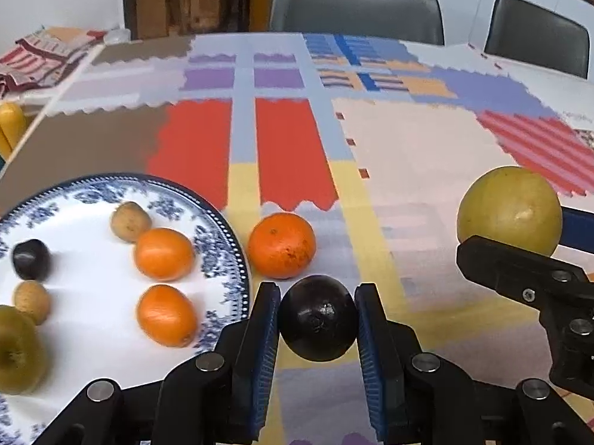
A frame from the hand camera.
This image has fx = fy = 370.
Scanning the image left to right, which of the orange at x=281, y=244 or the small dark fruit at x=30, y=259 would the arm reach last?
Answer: The orange
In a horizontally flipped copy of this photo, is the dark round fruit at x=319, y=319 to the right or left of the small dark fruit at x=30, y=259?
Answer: Left
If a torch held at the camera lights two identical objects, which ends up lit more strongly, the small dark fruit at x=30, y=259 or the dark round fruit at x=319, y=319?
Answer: The dark round fruit
